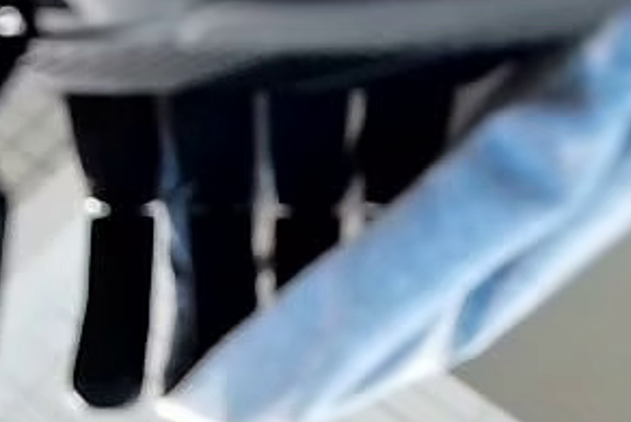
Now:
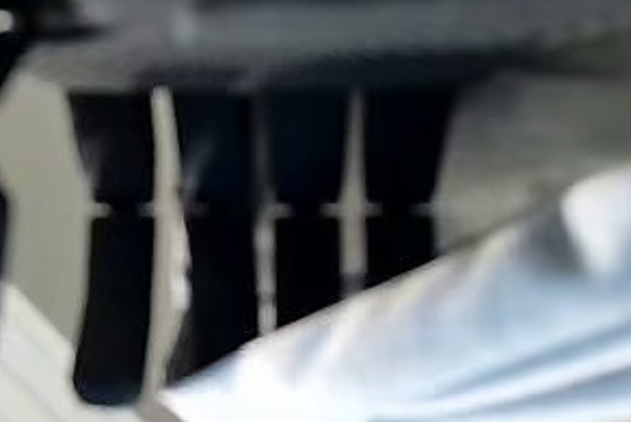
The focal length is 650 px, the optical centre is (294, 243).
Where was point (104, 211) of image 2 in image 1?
on the gripper
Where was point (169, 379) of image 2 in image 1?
on the gripper
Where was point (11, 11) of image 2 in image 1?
on the gripper
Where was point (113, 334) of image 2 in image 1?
on the gripper
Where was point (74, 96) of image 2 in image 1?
on the gripper
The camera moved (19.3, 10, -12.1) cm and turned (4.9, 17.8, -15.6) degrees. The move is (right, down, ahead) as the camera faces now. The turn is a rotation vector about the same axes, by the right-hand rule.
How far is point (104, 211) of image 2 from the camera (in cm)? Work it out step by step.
In image 1: it moves with the camera, so can't triangulate
Depth by eye ≈ 11.2 cm
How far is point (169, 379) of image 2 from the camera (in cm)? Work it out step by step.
In image 1: it moves with the camera, so can't triangulate
Depth by eye ≈ 10.5 cm
